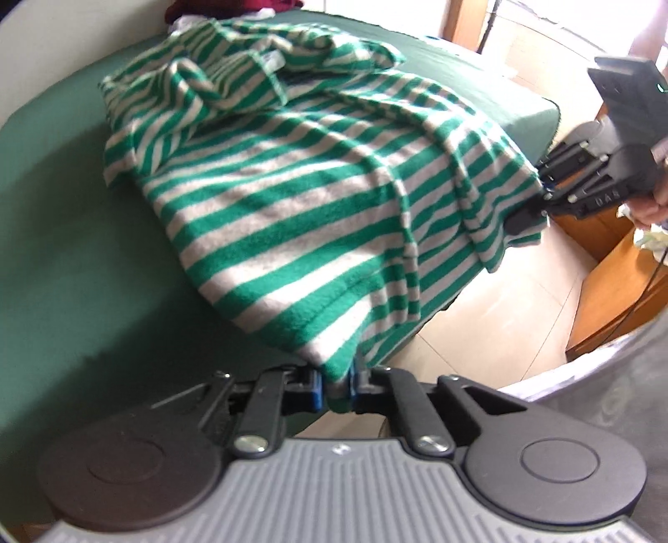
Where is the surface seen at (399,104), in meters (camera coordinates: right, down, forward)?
(0.044, -0.140, 0.216)

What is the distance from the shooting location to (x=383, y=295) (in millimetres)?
168

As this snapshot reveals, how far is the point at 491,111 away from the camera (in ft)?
0.832

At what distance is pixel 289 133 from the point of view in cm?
20.2

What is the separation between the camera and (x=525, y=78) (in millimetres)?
1785

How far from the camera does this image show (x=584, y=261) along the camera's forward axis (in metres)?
1.304

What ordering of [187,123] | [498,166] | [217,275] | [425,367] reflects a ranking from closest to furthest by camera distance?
[217,275] → [187,123] → [498,166] → [425,367]

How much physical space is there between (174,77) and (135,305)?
0.506 ft

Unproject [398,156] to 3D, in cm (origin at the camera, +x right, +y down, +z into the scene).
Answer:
(3.6, -8.2, 19.1)

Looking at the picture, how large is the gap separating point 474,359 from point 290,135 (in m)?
1.006

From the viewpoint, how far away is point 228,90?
0.584ft

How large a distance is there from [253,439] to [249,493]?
0.015m

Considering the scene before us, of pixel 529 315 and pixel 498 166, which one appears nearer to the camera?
pixel 498 166

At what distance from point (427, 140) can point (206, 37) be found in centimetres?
23.2

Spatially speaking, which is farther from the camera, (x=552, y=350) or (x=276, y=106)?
(x=552, y=350)

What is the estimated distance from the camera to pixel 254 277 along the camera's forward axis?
0.144 m

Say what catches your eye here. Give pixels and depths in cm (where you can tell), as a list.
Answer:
- wooden cabinet [618,284]
- pale tiled floor [501,317]: 110.3 cm

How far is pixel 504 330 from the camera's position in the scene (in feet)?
3.519
